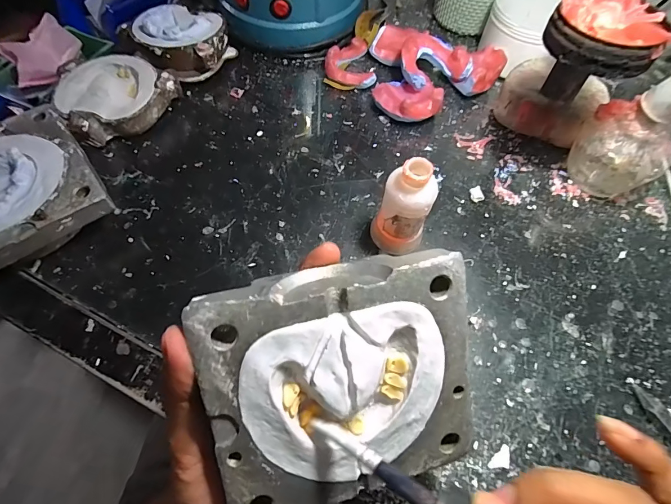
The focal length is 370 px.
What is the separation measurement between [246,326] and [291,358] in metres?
0.02

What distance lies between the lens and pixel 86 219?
0.924 ft

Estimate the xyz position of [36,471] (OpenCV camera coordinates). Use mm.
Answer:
(-735, 537, 906)

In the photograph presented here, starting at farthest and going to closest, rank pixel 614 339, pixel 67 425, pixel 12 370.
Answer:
pixel 12 370 → pixel 67 425 → pixel 614 339

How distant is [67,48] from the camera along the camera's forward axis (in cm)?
53.7

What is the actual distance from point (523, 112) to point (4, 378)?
139.5cm

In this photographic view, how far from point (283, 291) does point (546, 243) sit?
0.863 feet

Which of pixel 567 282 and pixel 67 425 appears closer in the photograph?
pixel 567 282

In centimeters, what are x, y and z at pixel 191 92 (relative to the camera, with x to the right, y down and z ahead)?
(-15.4, -16.9, 39.3)

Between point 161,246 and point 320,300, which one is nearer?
point 320,300

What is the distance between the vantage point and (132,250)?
1.000 feet

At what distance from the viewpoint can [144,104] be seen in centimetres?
34.4

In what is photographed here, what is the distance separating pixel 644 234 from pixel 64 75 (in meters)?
0.56

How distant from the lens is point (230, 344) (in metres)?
0.15

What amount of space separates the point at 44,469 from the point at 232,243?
1.03 metres

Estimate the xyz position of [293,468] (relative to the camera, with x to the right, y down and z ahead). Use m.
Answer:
(-0.020, 0.101, 0.173)

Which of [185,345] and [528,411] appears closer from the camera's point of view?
[185,345]

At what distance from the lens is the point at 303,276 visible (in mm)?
179

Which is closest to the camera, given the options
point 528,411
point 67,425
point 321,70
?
point 528,411

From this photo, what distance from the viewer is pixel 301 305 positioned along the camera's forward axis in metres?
0.16

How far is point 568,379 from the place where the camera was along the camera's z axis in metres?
0.27

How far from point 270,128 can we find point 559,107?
0.28 meters

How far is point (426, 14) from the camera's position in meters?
0.48
